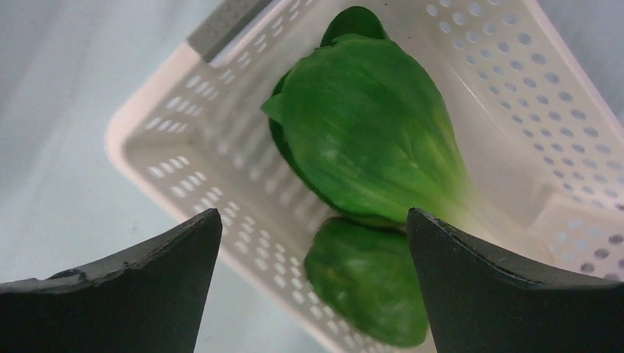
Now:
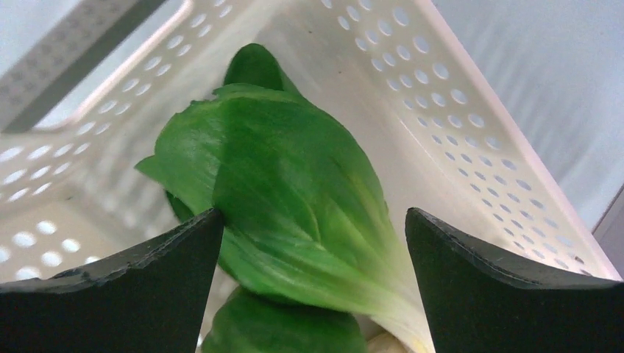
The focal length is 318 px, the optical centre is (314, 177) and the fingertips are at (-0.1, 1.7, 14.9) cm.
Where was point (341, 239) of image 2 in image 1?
[428, 159]
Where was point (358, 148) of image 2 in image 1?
[436, 88]
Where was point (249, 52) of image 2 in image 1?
[348, 14]
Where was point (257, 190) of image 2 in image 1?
[366, 117]
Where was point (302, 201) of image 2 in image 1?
[399, 126]
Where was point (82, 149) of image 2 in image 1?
[214, 96]
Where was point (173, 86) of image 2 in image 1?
[279, 48]
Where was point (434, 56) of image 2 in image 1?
[505, 5]
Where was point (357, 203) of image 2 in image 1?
[439, 131]
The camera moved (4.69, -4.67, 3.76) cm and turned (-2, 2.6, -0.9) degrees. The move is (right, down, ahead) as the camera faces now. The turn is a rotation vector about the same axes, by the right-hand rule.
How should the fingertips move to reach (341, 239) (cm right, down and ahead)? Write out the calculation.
Same point in image 1: (428, 159)
Lens distortion: small
Corrected for the turn = (428, 159) rotated by (2, -2.6, 0.9) degrees = (413, 150)
Parallax in y = 150 - 239 = -89 px
Pixels from centre = 150 - 177 = -27 px
Depth = (focal length * move down - pixels from centre * move ahead) / parallax = (318 * (-4.67) - (-27) * 3.76) / (-89) = (-1485.06 - (-101.52)) / (-89) = -1383.54 / (-89) = 15.5 cm
Right of the camera = (x - centre x) * depth / focal length = (341 - 314) * 15.5 / 318 = 1.3 cm
Down from the camera = (y - centre y) * depth / focal length = (239 - 177) * 15.5 / 318 = 3.0 cm
From the fingertips = (right, down, depth) - fingertips = (1.3, 3.0, 15.5) - (-0.1, 1.7, 14.9) = (1.4, 1.3, 0.6) cm
Between the fingers? maybe
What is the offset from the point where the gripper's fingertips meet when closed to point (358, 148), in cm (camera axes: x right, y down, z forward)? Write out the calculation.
Same point in image 1: (436, 88)
Lens distortion: small
Corrected for the turn = (436, 88) rotated by (2, -2.6, 0.9) degrees = (422, 79)
Parallax in y = 79 - 148 = -69 px
Pixels from centre = 79 - 177 = -98 px
Depth = (focal length * move down - pixels from centre * move ahead) / parallax = (318 * (-4.67) - (-98) * 3.76) / (-69) = (-1485.06 - (-368.48)) / (-69) = -1116.58 / (-69) = 16.2 cm
Right of the camera = (x - centre x) * depth / focal length = (358 - 314) * 16.2 / 318 = 2.2 cm
Down from the camera = (y - centre y) * depth / focal length = (148 - 177) * 16.2 / 318 = -1.5 cm
From the fingertips = (right, down, depth) - fingertips = (2.2, -1.5, 16.2) - (-0.1, 1.7, 14.9) = (2.3, -3.2, 1.3) cm
Between the fingers? no
